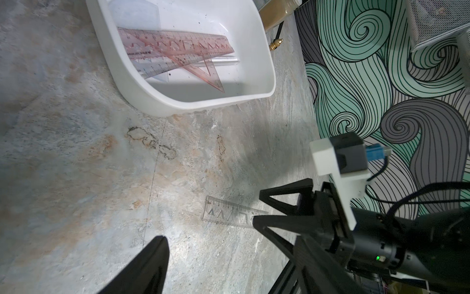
> Ignoring left-right and up-down, how far ahead of the fingers along the gripper's pointing direction is the reddish set square @ x=203, y=72 (cm)? No need to be exact. Tell me briefly.
20 cm ahead.
> Ignoring left-right and up-down, how far ahead of the fingers along the gripper's pointing direction is the reddish straight ruler @ x=175, y=43 (cm)? No need to be exact. Tell me briefly.
19 cm ahead.
> Relative to where the hand is now, is the reddish straight ruler @ x=175, y=43 left or right? Tell me briefly.
From what I can see, left.
